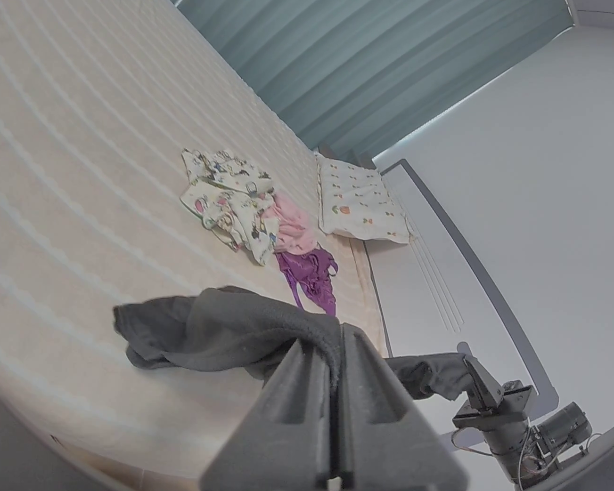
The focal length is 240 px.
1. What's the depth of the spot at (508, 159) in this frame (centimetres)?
Somewhere near 89.3 centimetres.
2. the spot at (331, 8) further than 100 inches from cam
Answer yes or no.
No.
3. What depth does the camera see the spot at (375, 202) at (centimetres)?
Roughly 115.3 centimetres from the viewpoint.
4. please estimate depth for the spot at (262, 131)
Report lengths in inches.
Estimated at 39.3 inches.
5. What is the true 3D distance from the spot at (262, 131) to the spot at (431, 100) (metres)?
Best guess: 1.310 metres.
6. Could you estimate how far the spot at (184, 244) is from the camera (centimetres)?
The camera is 44.4 centimetres from the spot at (184, 244).
